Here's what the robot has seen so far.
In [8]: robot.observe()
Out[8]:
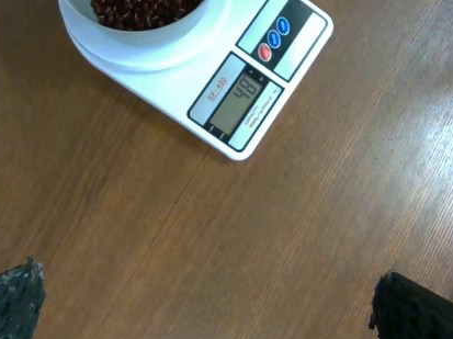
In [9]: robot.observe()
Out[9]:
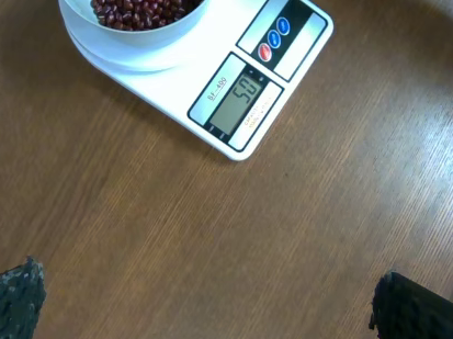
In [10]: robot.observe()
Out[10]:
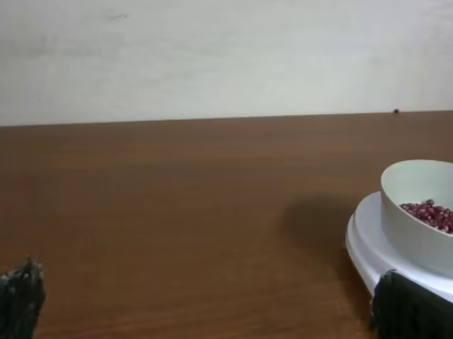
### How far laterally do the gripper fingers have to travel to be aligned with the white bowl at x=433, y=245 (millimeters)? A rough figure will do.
165 to the right

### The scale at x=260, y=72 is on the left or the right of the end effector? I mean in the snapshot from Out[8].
right

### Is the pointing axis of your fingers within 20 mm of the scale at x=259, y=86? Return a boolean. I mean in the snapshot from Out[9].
False

